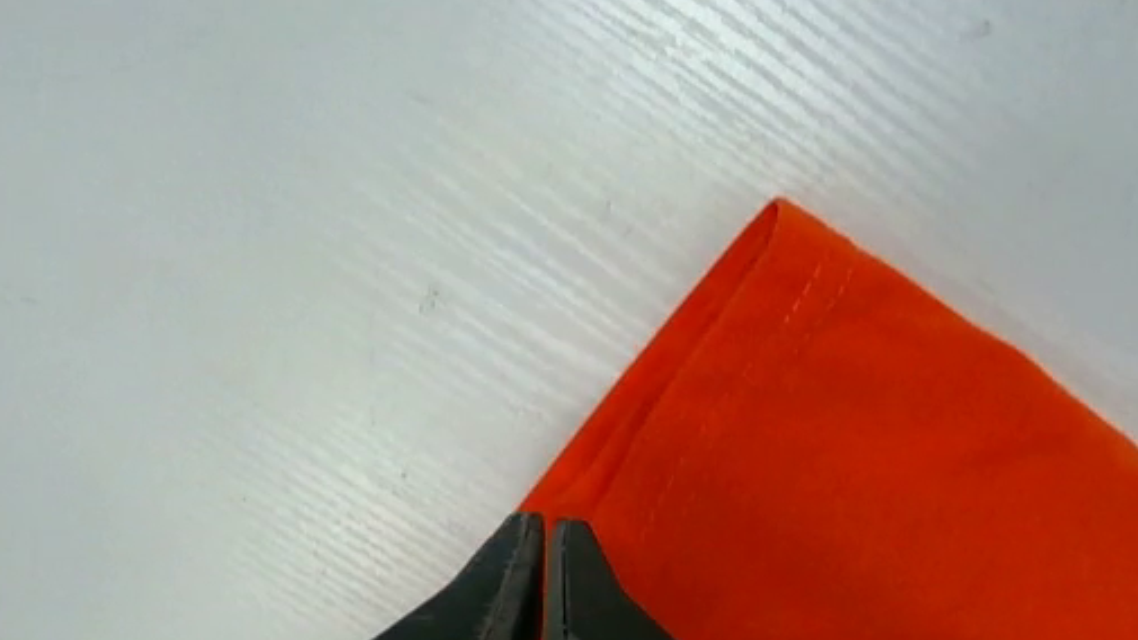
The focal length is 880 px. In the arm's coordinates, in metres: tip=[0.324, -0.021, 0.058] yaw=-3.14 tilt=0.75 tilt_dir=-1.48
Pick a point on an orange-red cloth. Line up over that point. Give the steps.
Orange-red cloth: at (825, 472)
Going straight down, the gripper lands at: (566, 488)
Gap right in the image ≈ 0.053 m
Gap up in the image ≈ 0.006 m
Image right, in the arm's axes = (cos(yaw), sin(yaw)) = (cos(-3.14), sin(-3.14)) = (-1.000, -0.002)
Image up, in the arm's axes = (-sin(yaw), cos(yaw)) = (0.002, -1.000)
Move = gap right · image right + gap up · image up = 0.053 · (-1.000, -0.002) + 0.006 · (0.002, -1.000) = (-0.053, -0.006) m
Target = tip + move = (0.324, -0.021) + (-0.053, -0.006) = (0.271, -0.027) m
Length of the move = √((-0.053)² + (-0.006)²) = 0.053 m
Lined up before the move (within 0.02 m)? 0.053 ≥ 0.02, so no
